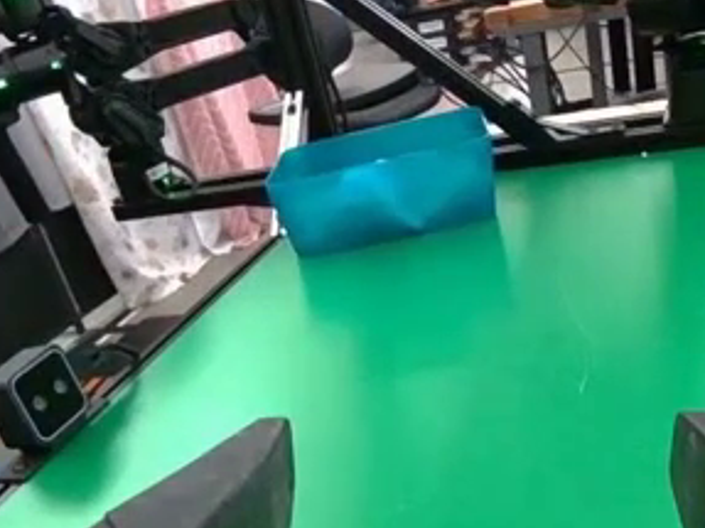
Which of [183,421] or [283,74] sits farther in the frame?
[283,74]

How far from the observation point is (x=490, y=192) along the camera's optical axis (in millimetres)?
655

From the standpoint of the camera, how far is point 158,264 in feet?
10.854

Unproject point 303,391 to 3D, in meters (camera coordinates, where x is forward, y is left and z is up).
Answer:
(0.467, 0.028, -0.075)

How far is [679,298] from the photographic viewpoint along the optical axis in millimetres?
453

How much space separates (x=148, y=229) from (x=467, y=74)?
8.908 ft

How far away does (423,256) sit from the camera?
2.016 feet

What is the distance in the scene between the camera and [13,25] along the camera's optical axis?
0.773 metres

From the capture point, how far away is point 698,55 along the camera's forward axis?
666mm

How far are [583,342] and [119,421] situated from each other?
0.931 ft

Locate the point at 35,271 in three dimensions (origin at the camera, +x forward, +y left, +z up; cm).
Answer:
(287.8, 111.5, -3.0)

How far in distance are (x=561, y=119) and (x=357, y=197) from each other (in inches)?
11.21

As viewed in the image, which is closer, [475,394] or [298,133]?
[475,394]

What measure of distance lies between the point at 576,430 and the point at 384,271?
0.263 m

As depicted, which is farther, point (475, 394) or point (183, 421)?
point (183, 421)

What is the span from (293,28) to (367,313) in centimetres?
35.5

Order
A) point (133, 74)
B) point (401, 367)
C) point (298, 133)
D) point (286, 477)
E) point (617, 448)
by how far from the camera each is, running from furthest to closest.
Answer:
point (133, 74) → point (298, 133) → point (401, 367) → point (617, 448) → point (286, 477)

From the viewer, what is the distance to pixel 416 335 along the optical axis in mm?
496

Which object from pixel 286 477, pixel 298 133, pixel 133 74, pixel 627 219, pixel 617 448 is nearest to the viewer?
pixel 286 477

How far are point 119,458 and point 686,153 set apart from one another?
516 millimetres

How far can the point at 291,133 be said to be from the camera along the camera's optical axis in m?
0.795

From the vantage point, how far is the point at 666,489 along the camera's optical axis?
31.2 cm

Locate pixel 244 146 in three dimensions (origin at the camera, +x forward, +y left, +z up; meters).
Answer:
(3.516, 0.460, 0.504)
